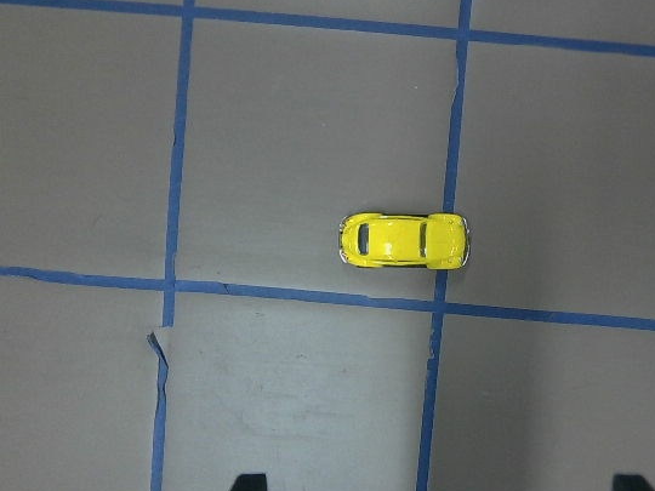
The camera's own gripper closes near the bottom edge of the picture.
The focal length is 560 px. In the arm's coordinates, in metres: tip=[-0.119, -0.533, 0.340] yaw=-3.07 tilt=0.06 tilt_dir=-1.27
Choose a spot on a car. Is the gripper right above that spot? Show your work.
Car: at (376, 240)
Spot straight below the gripper: (411, 332)
Error right in the image ≈ -0.028 m
Error up in the image ≈ 0.081 m
Image right, in the arm's axes = (cos(yaw), sin(yaw)) = (cos(-3.07), sin(-3.07)) = (-0.997, -0.072)
Image up, in the arm's axes = (-sin(yaw), cos(yaw)) = (0.072, -0.997)
Move = error right × image right + error up × image up = -0.028 × (-0.997, -0.072) + 0.081 × (0.072, -0.997) = (0.034, -0.079) m
New position = tip + move = (-0.119, -0.533) + (0.034, -0.079) = (-0.085, -0.612) m
Distance to move = √(0.034² + (-0.079)²) = 0.086 m
Lined up (within 0.02 m)? 0.086 ≥ 0.02, so no
